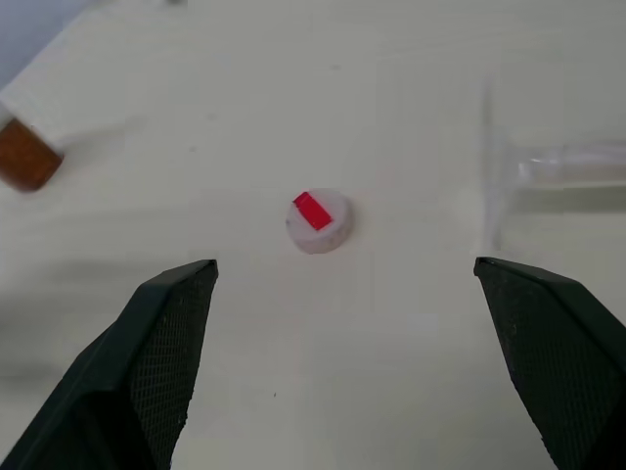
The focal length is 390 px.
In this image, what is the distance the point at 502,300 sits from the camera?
0.294 ft

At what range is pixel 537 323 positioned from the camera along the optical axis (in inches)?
2.96

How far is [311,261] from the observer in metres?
0.222

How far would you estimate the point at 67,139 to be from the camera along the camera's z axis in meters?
0.437

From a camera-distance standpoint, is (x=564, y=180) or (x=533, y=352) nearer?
(x=533, y=352)

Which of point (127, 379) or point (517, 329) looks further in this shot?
point (517, 329)

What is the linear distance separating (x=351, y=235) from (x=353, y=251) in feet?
0.035

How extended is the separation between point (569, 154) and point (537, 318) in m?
0.161

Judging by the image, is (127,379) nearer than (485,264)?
Yes

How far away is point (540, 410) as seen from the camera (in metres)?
0.074

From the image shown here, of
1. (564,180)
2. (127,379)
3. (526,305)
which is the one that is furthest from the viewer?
(564,180)

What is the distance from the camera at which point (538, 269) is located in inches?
3.41

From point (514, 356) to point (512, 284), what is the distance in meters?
0.016

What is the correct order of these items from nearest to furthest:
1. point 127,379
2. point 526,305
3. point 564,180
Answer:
point 127,379 → point 526,305 → point 564,180

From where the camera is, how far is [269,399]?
0.155 meters

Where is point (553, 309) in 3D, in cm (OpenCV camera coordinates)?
(4.6, 1.4, 7.1)

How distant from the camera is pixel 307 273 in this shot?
218 mm

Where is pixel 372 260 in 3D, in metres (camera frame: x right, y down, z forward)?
(0.035, 0.014, 0.208)

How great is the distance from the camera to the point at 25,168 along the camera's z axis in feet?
1.287

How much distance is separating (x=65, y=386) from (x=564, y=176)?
0.219 m

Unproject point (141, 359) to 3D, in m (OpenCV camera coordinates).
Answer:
(-0.026, 0.020, 0.061)

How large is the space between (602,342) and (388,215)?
0.161 m

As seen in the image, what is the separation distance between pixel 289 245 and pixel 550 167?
147 millimetres
